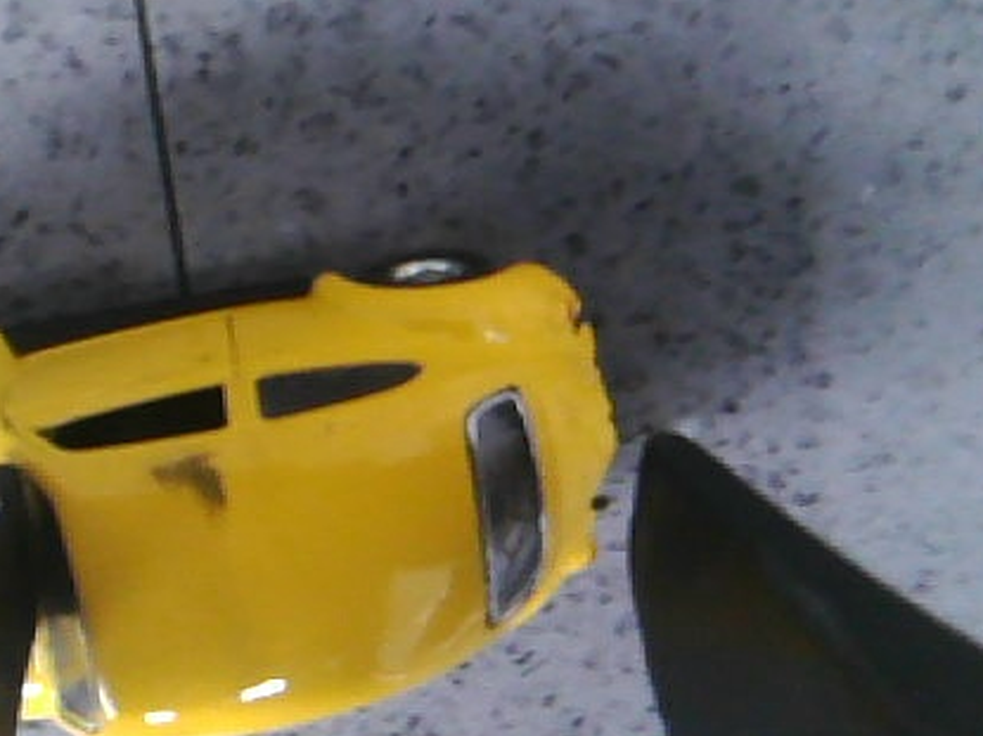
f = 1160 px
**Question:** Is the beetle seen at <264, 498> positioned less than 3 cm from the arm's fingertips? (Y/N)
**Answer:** Y.

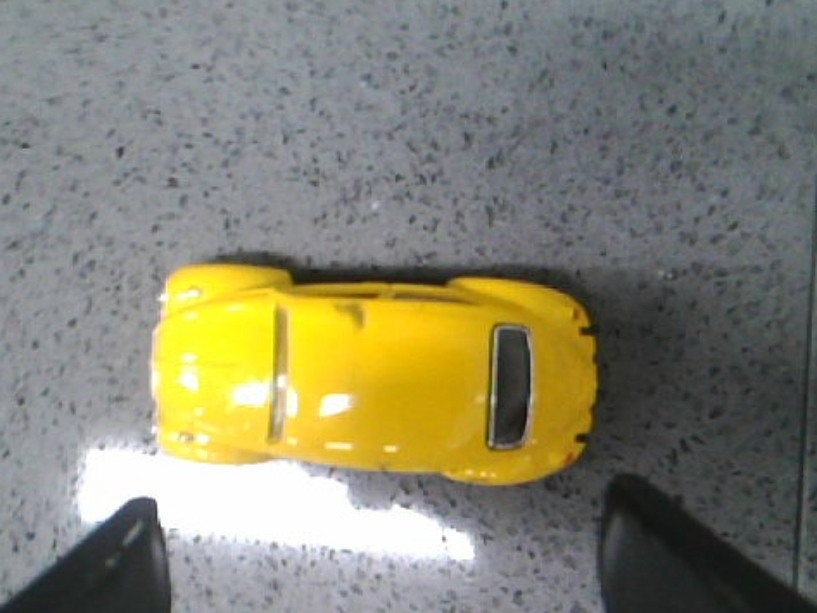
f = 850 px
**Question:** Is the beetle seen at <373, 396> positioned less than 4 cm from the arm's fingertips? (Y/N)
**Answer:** N.

